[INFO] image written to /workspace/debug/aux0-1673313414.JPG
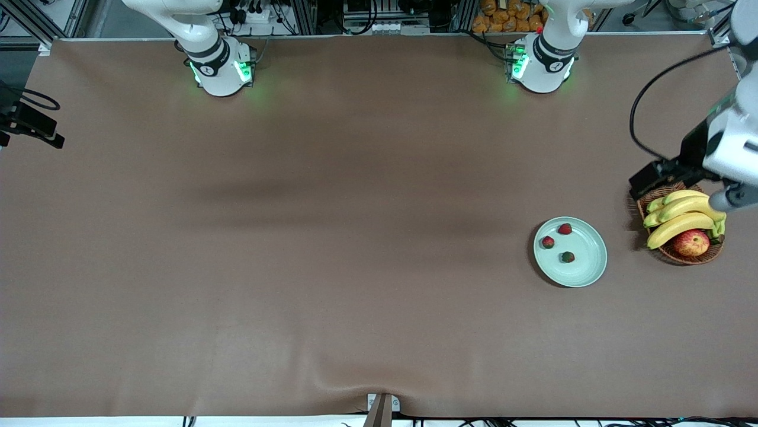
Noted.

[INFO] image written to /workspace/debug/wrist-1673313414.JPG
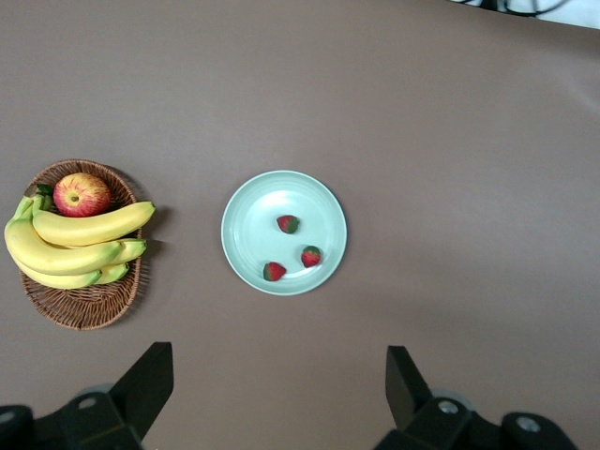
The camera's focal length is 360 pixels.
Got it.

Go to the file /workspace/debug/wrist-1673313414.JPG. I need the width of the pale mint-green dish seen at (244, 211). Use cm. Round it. About 20 centimeters across.
